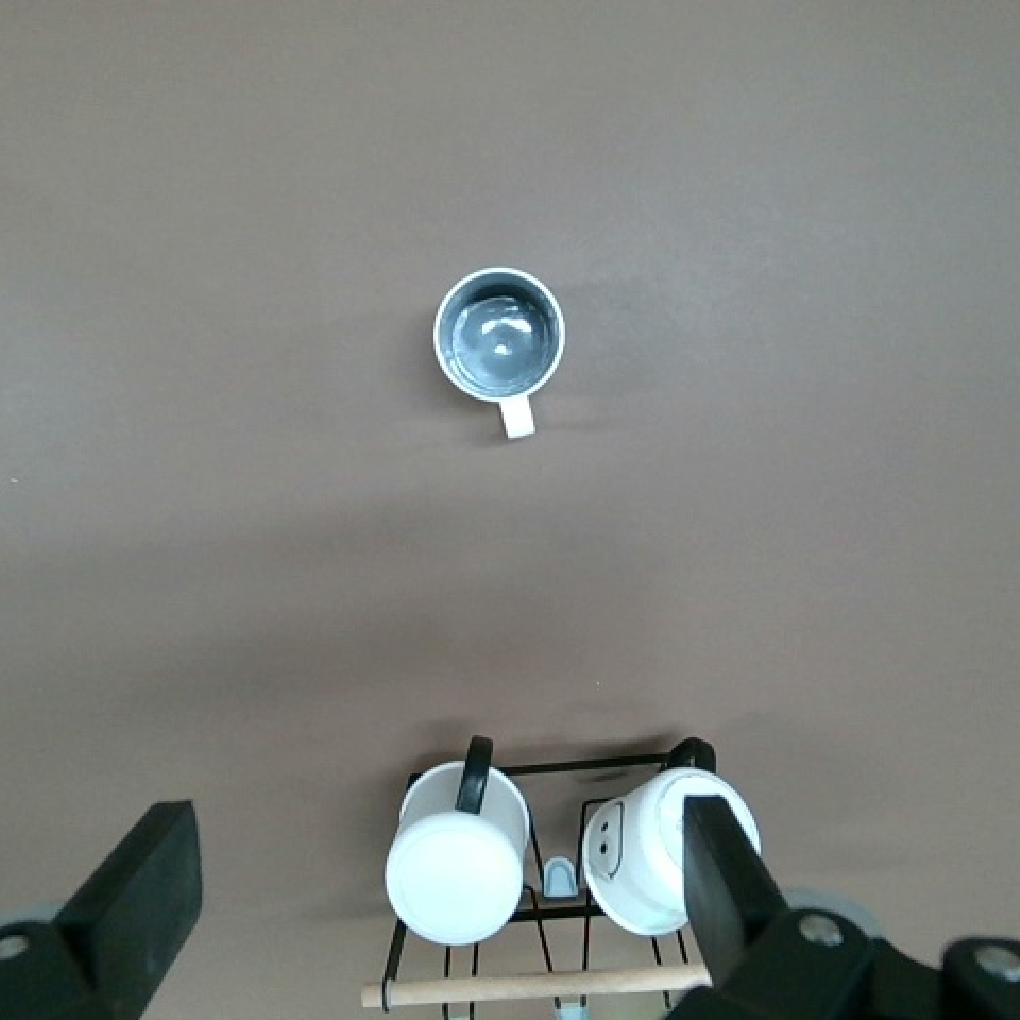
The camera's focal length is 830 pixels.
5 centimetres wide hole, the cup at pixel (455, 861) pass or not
no

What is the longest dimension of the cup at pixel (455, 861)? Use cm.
The object referred to as the cup at pixel (455, 861) is roughly 12 centimetres long.

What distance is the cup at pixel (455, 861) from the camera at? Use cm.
The depth of the cup at pixel (455, 861) is 50 centimetres.

